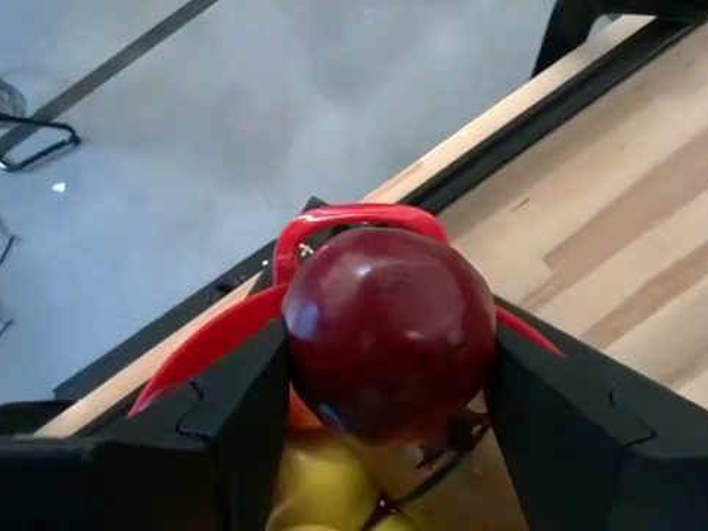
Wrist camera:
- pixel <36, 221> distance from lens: 145.4 centimetres.
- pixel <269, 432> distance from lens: 8.8 centimetres.
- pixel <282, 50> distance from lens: 145.1 centimetres.
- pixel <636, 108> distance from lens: 34.6 centimetres.
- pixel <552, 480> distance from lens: 7.8 centimetres.
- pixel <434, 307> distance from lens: 8.9 centimetres.
